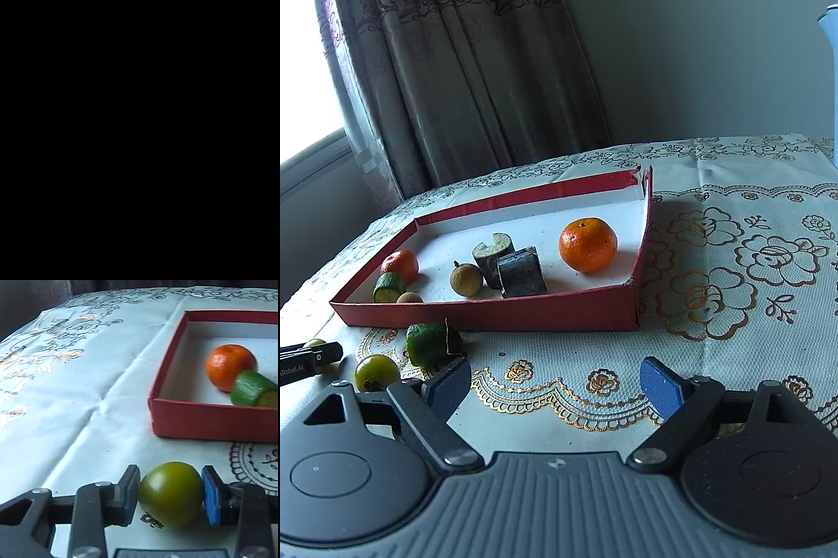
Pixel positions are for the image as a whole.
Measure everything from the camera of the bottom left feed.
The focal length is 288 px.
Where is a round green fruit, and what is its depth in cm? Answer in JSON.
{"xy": [170, 498], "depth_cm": 12.6}
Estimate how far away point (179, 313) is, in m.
0.43
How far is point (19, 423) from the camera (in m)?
0.24
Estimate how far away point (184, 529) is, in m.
0.15
